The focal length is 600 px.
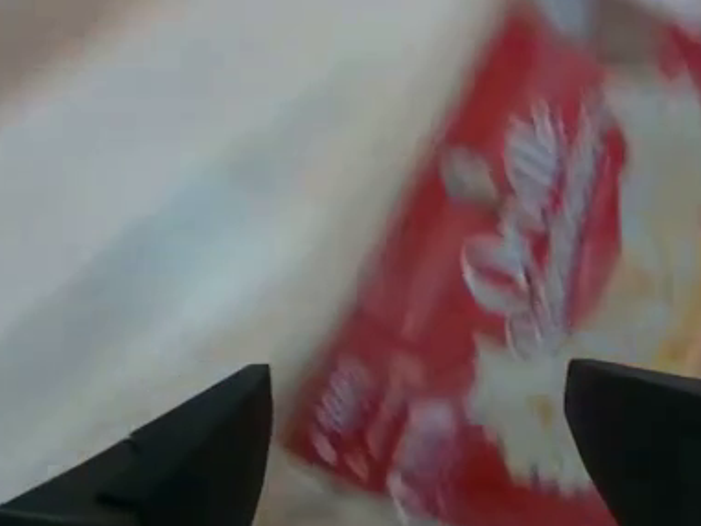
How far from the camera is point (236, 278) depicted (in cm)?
14.5

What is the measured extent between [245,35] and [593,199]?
0.336 feet

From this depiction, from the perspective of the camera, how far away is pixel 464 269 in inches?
6.01

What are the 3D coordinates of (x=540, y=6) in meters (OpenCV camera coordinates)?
(0.054, -0.073, 0.170)

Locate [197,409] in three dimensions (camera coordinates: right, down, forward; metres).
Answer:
(-0.022, 0.021, 0.086)

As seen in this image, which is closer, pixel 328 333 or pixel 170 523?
pixel 170 523

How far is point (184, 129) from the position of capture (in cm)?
15.1

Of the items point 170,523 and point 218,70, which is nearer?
point 170,523

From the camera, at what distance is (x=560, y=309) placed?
0.504ft

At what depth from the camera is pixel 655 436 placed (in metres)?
0.08

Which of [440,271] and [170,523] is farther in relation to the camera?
[440,271]

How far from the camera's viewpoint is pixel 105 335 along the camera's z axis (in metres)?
0.14

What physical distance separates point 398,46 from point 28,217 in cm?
10.3

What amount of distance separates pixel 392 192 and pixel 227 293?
4.9 centimetres

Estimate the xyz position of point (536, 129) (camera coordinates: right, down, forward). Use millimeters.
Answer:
(51, -36, 163)

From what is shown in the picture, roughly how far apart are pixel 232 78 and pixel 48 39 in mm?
46

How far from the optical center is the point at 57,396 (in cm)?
13.5

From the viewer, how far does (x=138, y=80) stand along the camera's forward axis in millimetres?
152

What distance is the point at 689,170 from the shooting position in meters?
0.17

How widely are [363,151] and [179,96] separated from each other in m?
0.05

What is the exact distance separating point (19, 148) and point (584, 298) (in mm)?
146
